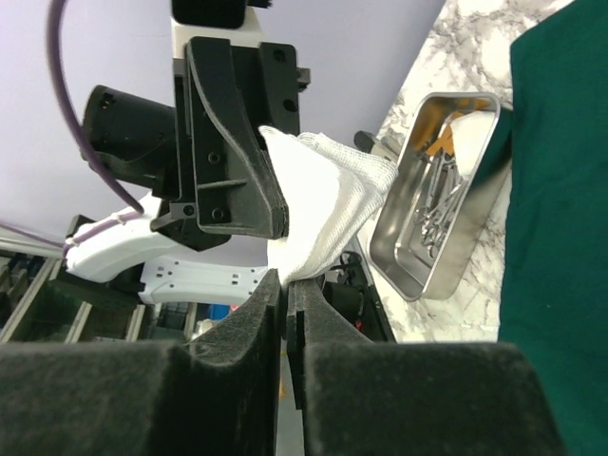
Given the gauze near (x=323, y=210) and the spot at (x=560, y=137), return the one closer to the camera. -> The gauze near (x=323, y=210).
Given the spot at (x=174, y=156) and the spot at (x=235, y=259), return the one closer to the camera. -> The spot at (x=174, y=156).
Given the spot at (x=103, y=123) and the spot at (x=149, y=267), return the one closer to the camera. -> The spot at (x=103, y=123).
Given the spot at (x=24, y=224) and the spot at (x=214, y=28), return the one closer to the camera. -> The spot at (x=214, y=28).
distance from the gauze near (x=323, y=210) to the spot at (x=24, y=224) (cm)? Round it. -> Roughly 85 centimeters.
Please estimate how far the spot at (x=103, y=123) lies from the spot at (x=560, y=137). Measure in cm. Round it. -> Roughly 38 centimeters.
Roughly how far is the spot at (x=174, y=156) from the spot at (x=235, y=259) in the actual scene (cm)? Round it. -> Roughly 64 centimeters.
